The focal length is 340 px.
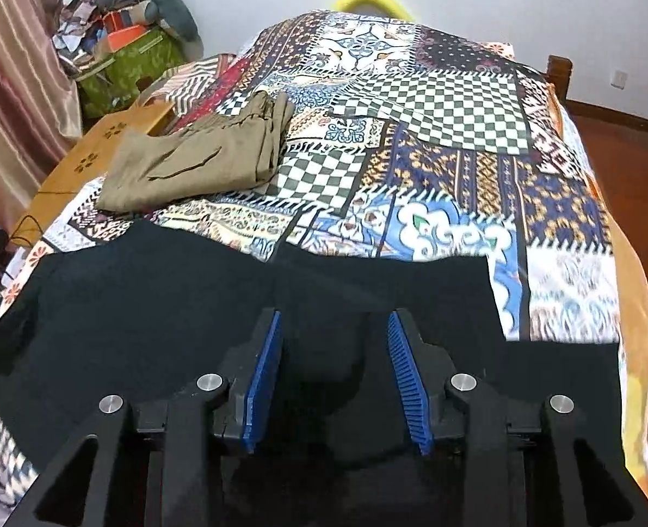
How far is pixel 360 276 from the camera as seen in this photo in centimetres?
25.4

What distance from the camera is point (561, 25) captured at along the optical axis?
89.3 cm

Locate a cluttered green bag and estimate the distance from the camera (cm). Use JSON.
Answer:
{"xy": [125, 62], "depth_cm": 114.0}

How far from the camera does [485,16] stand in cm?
101.0

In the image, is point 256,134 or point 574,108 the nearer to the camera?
point 256,134

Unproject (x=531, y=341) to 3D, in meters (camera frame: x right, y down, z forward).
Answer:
(0.158, 0.063, 0.217)

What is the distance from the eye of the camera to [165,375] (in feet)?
0.661

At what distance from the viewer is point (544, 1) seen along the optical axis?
2.756 ft

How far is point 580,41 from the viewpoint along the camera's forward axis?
35.63 inches

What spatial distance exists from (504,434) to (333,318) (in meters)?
0.162

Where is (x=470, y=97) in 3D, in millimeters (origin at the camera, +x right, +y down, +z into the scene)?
(215, -239, 412)

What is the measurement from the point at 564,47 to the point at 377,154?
143.4 centimetres

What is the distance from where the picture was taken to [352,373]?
0.637ft

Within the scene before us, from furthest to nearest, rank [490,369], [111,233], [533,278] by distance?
[111,233], [533,278], [490,369]

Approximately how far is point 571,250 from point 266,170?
30.7cm

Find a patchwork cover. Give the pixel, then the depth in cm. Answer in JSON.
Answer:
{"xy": [452, 160], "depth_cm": 36.7}

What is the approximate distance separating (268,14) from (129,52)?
0.687 metres

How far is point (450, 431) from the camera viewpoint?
0.065 m

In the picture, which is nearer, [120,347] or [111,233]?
[120,347]
